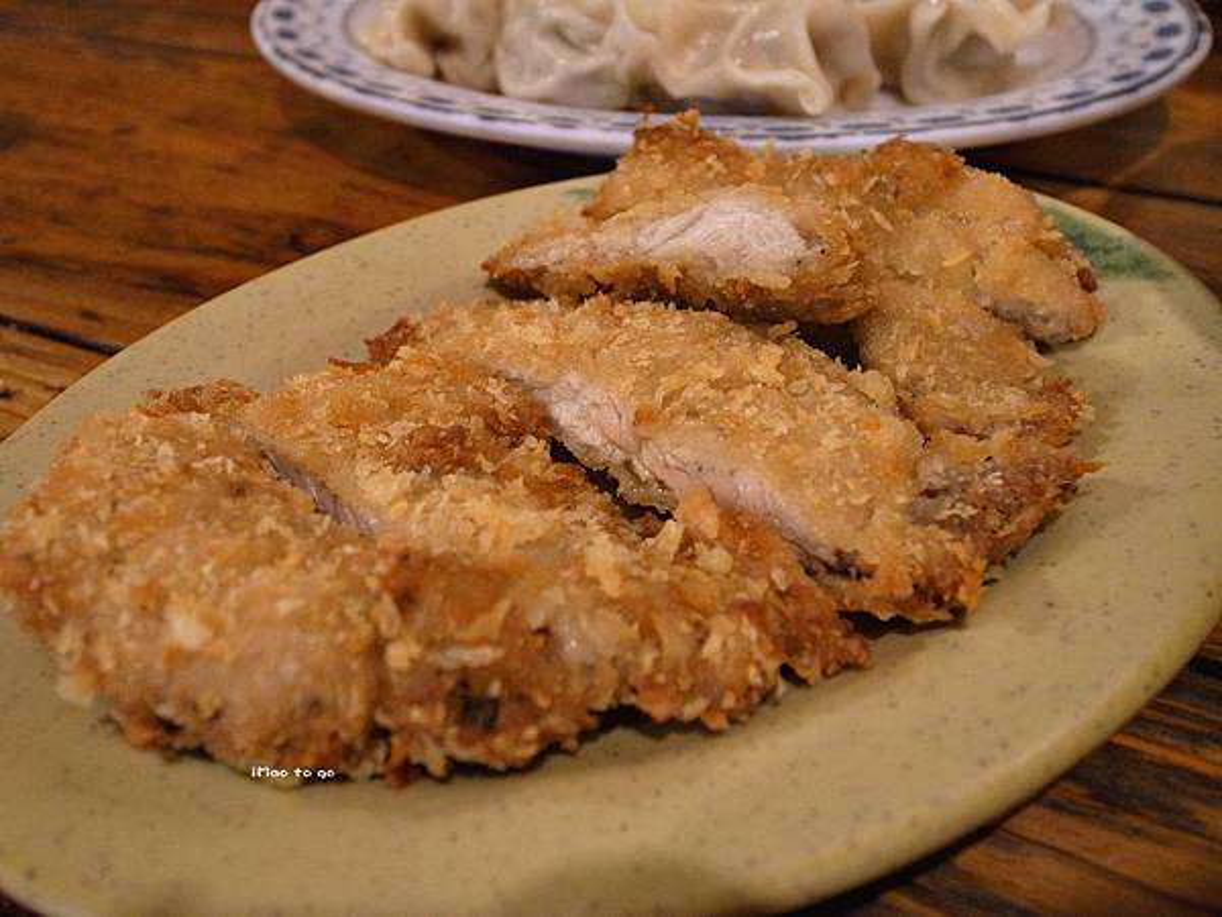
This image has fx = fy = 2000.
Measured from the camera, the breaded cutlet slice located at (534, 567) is 30.1 centimeters away.
